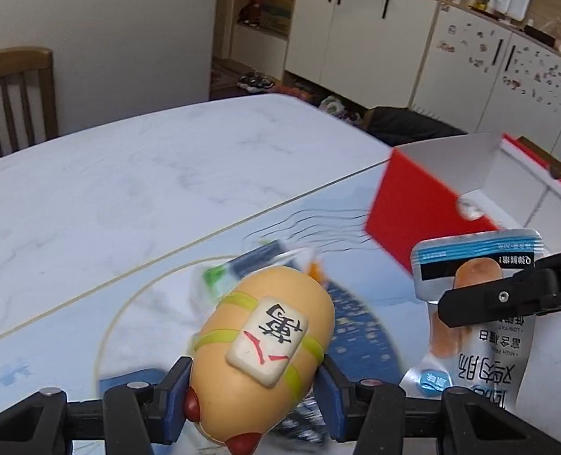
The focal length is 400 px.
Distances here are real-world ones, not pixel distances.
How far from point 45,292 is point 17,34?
0.928 m

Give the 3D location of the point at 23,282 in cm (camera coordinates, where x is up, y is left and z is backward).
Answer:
(-4.6, 23.8, -31.4)

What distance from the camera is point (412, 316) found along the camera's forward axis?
364 millimetres

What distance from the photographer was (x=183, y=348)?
29.7 centimetres

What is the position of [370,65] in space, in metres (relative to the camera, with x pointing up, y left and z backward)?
(0.980, -0.542, -2.221)

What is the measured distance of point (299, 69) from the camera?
2635mm

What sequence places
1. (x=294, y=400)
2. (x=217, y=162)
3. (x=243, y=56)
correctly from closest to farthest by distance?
(x=294, y=400) < (x=217, y=162) < (x=243, y=56)

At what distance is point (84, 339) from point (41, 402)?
0.233m

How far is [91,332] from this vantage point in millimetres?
290

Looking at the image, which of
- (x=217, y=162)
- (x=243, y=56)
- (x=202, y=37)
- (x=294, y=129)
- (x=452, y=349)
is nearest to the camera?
(x=452, y=349)

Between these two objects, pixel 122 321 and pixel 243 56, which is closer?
pixel 122 321

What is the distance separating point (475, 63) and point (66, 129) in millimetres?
1857

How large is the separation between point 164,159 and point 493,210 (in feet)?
1.593

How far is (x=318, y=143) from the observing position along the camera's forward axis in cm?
60.7

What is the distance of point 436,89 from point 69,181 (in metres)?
2.019

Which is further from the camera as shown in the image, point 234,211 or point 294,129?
point 294,129

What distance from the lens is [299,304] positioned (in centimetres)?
13.8

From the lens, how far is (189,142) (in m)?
0.545

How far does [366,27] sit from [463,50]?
61.8 centimetres

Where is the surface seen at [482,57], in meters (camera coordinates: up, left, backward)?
(0.881, -1.024, -1.705)

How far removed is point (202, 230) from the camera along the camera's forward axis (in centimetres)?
40.8

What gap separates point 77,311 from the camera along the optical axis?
303 mm

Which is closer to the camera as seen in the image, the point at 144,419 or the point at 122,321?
the point at 144,419
